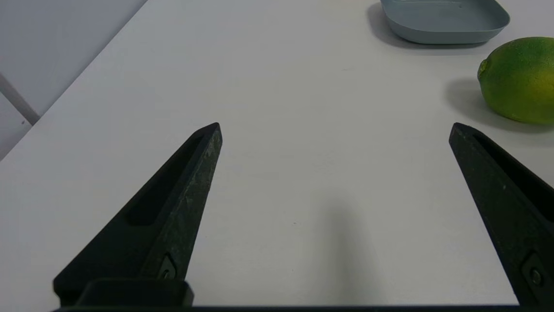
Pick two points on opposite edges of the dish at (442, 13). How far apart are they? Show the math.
Physical span ≈ 13.4 cm
Edges: (384, 14), (508, 14)
Span in the image = 508 − 384 = 124 px
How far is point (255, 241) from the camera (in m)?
0.185
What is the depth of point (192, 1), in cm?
45.2
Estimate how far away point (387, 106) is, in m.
0.268
